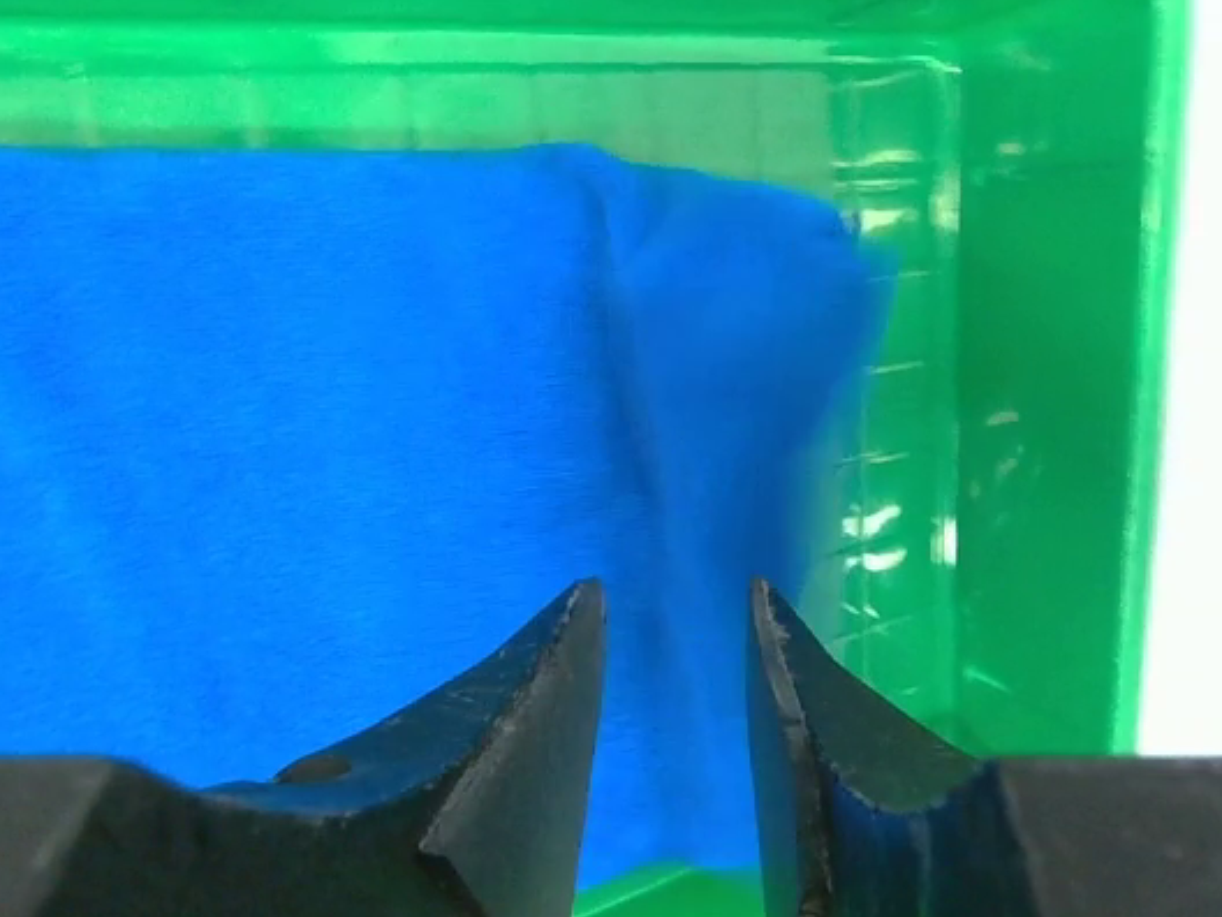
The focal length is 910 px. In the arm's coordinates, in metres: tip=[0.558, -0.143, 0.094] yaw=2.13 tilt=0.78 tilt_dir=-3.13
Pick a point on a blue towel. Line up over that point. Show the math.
Blue towel: pixel (297, 420)
Going straight down, the gripper lands at: (542, 508)
Error right in the image: about -0.051 m
Error up in the image: about 0.025 m
Image right, in the arm's axes = (cos(yaw), sin(yaw)) = (cos(2.13), sin(2.13)) = (-0.531, 0.848)
Image up, in the arm's axes = (-sin(yaw), cos(yaw)) = (-0.848, -0.531)
Move = error right * image right + error up * image up = -0.051 * (-0.531, 0.848) + 0.025 * (-0.848, -0.531) = (0.006, -0.057) m
New position = tip + move = (0.558, -0.143) + (0.006, -0.057) = (0.564, -0.200) m
Distance to move = sqrt(0.006^2 + (-0.057)^2) = 0.057 m
Lined up already (within 0.02 m)? 0.057 >= 0.02, so no
